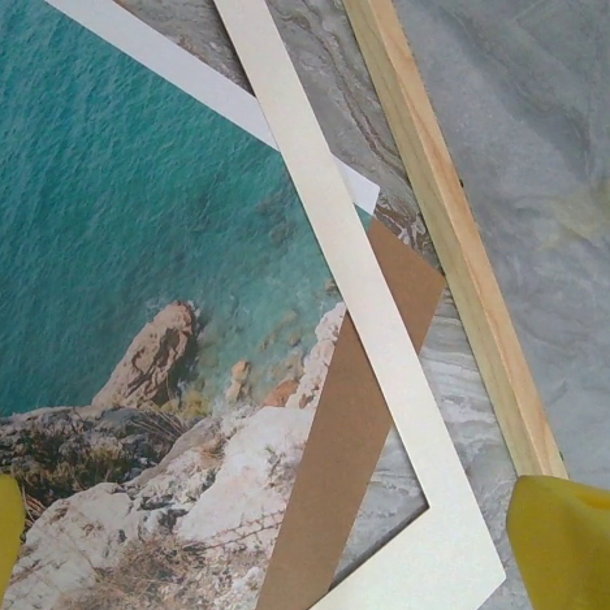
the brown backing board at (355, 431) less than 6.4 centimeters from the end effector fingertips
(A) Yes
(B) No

B

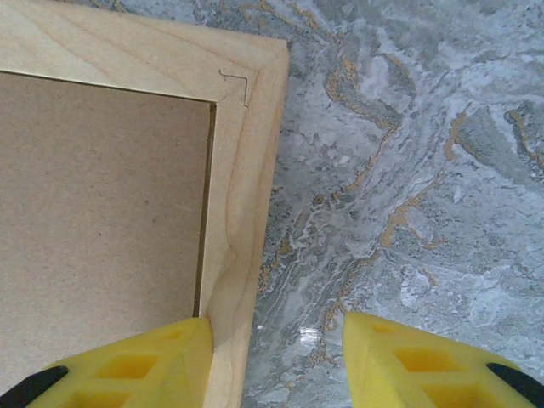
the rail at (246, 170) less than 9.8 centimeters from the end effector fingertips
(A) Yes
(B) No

A

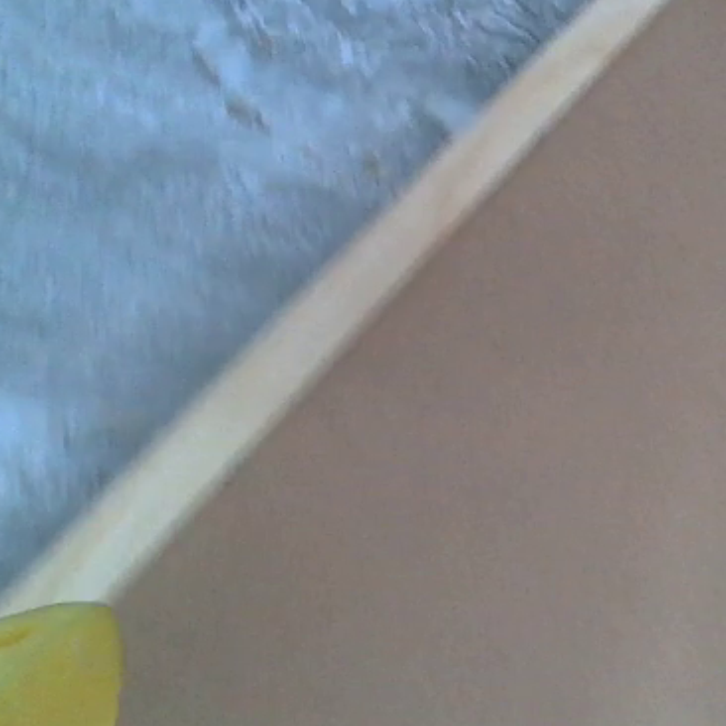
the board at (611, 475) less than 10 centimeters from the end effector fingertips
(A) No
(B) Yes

A

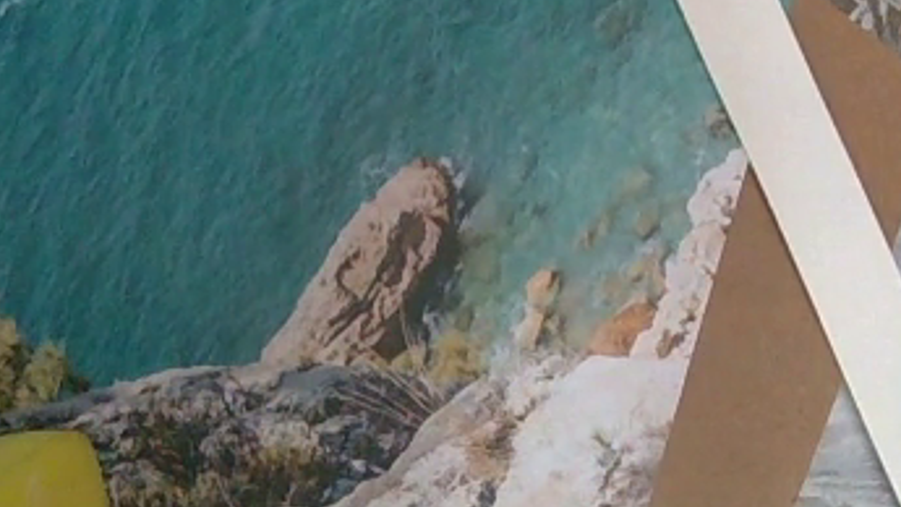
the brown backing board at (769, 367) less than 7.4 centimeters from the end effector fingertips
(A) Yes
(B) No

B

